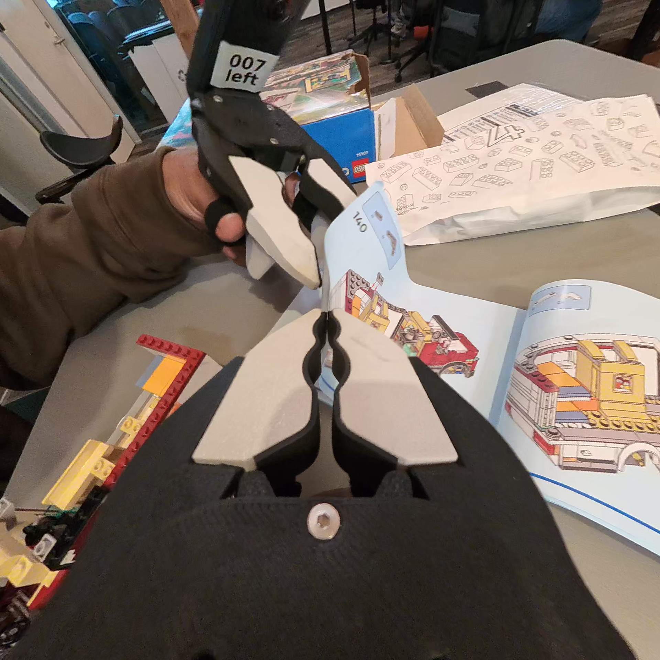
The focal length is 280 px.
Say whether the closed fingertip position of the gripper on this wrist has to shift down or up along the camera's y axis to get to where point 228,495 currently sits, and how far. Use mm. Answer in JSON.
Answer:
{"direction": "down", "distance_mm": 43}

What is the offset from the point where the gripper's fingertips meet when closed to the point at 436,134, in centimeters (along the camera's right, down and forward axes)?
(13.3, -23.4, 19.9)

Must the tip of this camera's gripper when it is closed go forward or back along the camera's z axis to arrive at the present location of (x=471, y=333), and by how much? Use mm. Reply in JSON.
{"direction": "forward", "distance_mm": 60}

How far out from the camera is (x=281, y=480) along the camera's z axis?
2.86 inches

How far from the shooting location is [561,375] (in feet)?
0.461

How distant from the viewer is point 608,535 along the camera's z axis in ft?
0.447

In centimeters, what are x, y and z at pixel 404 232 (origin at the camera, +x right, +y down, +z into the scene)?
(6.9, -9.0, 25.7)

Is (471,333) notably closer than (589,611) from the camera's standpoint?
No

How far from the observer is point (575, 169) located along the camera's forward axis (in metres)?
0.225

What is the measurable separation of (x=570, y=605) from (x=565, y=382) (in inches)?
4.91

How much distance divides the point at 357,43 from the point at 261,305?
4600 millimetres

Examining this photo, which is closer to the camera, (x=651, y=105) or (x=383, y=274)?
(x=383, y=274)

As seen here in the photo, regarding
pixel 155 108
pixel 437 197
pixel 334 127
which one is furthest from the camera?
pixel 155 108

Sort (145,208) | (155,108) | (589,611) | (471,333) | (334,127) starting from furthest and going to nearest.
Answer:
(155,108) → (334,127) → (145,208) → (471,333) → (589,611)

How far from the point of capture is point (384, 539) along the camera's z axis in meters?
0.047

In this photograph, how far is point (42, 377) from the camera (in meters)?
0.303

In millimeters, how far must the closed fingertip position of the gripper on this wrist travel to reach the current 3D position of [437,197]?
188

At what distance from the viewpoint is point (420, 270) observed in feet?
0.829

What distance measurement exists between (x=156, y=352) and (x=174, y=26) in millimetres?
2970

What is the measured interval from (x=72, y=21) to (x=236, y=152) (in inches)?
187.20

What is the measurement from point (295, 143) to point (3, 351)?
0.344m

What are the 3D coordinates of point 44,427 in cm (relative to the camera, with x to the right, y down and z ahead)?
(-24.9, 8.5, 24.1)

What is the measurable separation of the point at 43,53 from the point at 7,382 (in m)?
3.645

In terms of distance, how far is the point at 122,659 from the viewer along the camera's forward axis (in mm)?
36

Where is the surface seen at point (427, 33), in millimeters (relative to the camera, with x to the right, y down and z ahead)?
(945, -2867, 2675)

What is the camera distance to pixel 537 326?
0.165 m

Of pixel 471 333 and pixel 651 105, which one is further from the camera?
pixel 651 105
